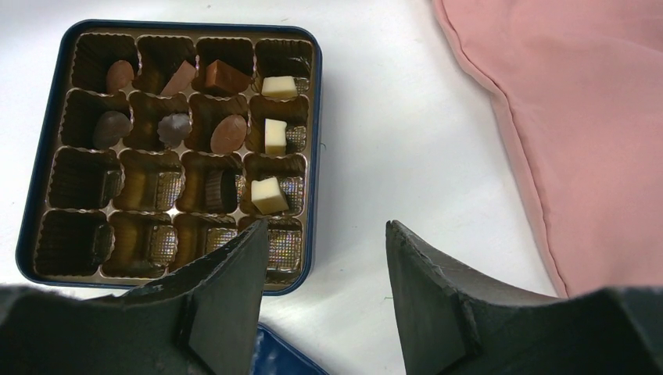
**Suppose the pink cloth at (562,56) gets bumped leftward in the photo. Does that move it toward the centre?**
Yes

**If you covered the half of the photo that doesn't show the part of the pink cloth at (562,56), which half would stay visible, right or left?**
Right

